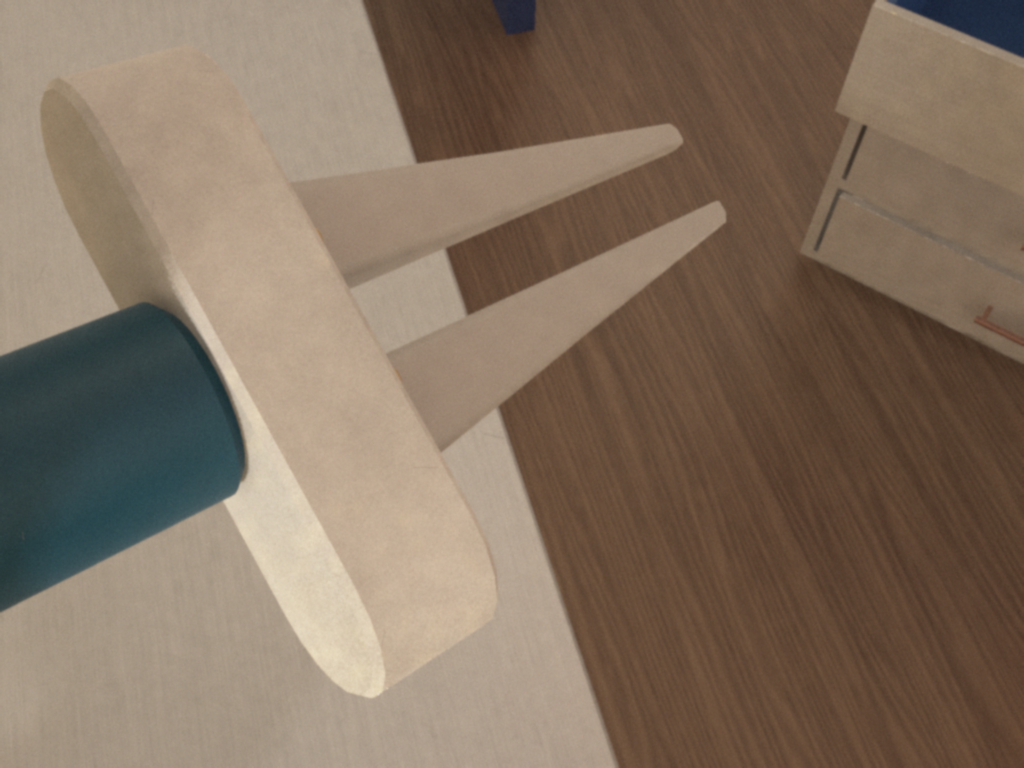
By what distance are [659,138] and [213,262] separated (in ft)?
0.454

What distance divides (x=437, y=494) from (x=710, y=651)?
117.7 centimetres

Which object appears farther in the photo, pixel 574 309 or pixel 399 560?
pixel 574 309

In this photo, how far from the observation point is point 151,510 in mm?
203

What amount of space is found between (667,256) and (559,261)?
1366 mm

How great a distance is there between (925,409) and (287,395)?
1445 millimetres

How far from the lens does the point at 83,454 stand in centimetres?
19.2

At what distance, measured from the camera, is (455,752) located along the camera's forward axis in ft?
1.677

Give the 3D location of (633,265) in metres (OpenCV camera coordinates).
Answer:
(0.031, -0.031, 0.278)

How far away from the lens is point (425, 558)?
0.211 m

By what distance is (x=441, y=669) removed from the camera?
53.2 cm

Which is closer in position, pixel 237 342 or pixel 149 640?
pixel 237 342

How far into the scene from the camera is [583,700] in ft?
1.723

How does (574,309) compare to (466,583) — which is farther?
(574,309)

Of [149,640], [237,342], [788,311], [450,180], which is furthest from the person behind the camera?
[788,311]

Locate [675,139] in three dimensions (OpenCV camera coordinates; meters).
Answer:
(0.045, -0.068, 0.299)

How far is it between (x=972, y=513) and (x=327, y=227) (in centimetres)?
136.9

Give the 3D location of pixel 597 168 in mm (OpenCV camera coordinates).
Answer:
(22, -57, 283)

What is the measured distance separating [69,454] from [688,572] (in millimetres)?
1246

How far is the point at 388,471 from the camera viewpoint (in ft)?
0.696

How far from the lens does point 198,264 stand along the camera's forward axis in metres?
0.208

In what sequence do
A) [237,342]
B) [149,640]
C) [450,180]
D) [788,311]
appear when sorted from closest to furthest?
[237,342] < [450,180] < [149,640] < [788,311]

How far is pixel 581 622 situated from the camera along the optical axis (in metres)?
1.339
